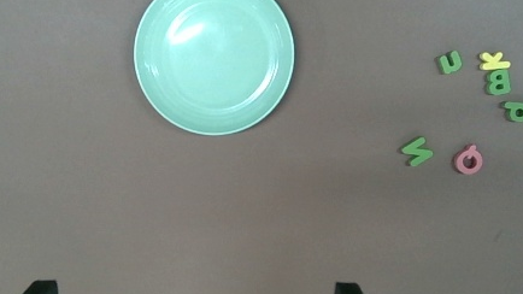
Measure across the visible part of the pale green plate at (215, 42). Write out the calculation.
Real size ≈ 19.9 cm
Opposite edges: (134, 54), (293, 54)
Apparent size = 293 − 134 = 159 px
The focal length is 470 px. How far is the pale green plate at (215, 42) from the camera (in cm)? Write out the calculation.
Depth = focal length × real size ÷ apparent size = 470 × 19.9 ÷ 159 = 58.8 cm
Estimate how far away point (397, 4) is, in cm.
58.0
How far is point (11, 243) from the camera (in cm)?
67.0
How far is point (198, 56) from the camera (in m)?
0.60
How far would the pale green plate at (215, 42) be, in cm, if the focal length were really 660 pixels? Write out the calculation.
Depth = focal length × real size ÷ apparent size = 660 × 19.9 ÷ 159 = 82.6 cm
